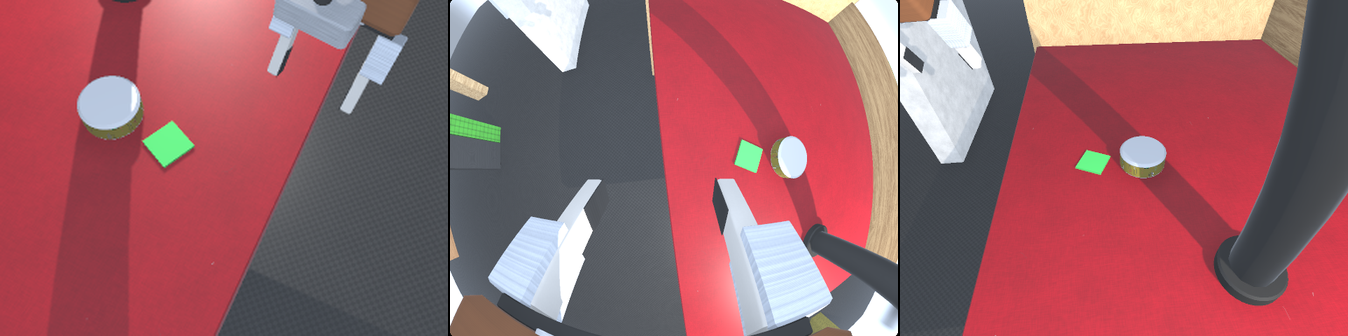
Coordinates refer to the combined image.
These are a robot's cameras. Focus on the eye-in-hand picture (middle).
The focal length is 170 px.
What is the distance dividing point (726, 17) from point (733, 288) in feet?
2.198

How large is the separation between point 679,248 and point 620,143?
2.540ft

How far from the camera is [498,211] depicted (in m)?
0.875

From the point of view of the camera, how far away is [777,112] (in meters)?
0.320

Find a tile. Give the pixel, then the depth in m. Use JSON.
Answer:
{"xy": [748, 156], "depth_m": 0.310}

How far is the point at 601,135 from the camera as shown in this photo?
0.942 meters

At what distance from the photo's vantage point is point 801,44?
333 millimetres

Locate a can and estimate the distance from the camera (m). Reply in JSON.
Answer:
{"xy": [789, 157], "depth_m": 0.284}

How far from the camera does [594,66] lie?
941 millimetres

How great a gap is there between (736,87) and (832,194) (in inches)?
15.31

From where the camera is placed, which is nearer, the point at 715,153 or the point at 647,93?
the point at 715,153

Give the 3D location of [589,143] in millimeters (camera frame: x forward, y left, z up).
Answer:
(937, 500, 147)

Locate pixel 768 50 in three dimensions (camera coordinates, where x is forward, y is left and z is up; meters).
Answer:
(0.323, -0.239, 0.300)

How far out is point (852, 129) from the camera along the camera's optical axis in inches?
13.48

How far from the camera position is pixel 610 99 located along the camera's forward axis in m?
0.947

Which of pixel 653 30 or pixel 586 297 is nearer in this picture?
pixel 653 30

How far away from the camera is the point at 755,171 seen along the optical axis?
311mm

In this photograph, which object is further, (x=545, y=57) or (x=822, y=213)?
(x=545, y=57)

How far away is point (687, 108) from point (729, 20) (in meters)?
0.297
